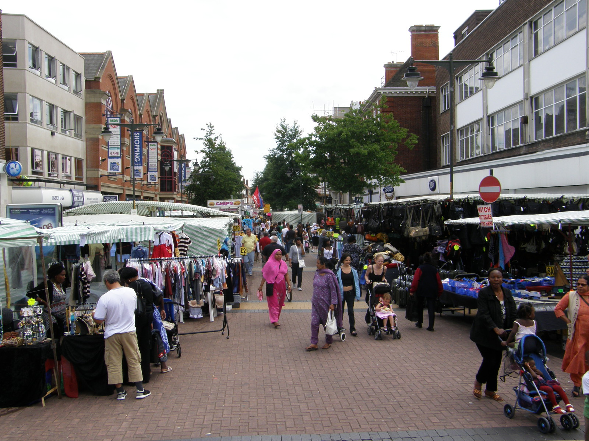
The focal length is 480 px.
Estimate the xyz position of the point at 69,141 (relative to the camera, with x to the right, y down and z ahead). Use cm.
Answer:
(-1427, -500, 3017)

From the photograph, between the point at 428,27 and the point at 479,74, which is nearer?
the point at 479,74

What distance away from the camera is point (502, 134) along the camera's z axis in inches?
999

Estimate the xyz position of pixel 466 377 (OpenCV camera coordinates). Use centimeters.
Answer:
(260, 236, 717)

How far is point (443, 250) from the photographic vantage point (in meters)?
13.3

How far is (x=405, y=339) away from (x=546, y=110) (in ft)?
53.9

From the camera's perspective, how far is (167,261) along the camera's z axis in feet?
30.6

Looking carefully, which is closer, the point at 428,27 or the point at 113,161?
the point at 113,161

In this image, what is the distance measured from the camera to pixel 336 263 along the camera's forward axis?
14.8 meters

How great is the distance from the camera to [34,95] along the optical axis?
2578 cm

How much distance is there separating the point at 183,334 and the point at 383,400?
3.74m

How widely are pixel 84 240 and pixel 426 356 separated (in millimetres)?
6349

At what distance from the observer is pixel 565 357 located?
6.35 m

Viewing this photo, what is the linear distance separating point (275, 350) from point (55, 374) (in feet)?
12.1

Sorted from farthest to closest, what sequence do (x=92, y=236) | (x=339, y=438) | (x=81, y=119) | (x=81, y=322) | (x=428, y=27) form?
(x=428, y=27), (x=81, y=119), (x=92, y=236), (x=81, y=322), (x=339, y=438)

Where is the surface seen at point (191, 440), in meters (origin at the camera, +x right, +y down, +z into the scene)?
(-1.11, 2.38, 5.14)

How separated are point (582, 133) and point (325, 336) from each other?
48.8 feet

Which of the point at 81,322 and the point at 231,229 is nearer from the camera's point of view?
the point at 81,322

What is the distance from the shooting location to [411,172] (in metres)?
40.6

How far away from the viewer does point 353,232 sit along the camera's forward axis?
70.3 ft

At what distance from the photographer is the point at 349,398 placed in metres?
6.35

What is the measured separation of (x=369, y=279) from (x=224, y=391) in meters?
4.70

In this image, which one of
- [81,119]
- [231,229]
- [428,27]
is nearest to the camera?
[231,229]
